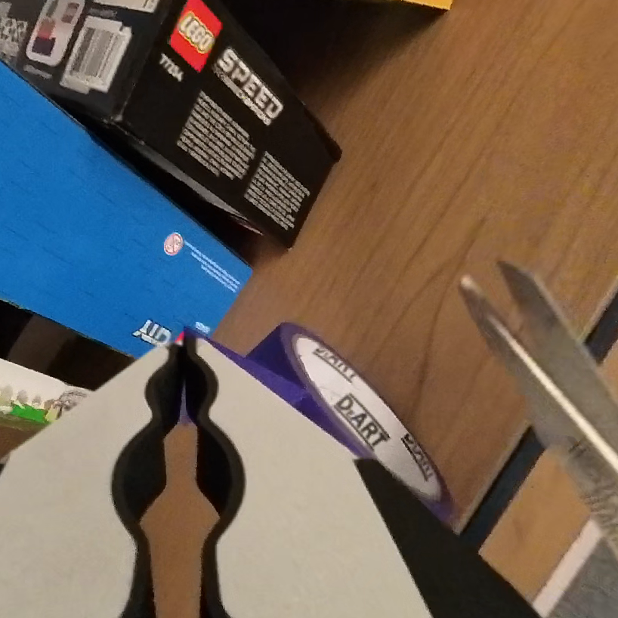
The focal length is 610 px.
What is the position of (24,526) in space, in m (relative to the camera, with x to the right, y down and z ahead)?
(-0.039, 0.030, 0.074)

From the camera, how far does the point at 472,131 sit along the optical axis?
33.2 cm

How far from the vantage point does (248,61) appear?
27.4 cm

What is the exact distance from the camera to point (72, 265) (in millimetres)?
256

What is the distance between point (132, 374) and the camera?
113mm

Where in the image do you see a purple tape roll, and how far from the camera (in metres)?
(364,423), 0.210 metres

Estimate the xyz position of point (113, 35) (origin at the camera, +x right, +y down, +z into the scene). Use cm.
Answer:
(-7.8, -10.2, 24.1)

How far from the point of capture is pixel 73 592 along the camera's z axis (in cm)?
6.6

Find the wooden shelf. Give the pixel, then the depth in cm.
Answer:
(521,54), 33.7 cm

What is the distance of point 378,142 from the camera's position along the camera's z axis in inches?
13.89

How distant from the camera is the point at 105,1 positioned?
0.816ft

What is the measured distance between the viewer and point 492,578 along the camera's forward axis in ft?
0.256
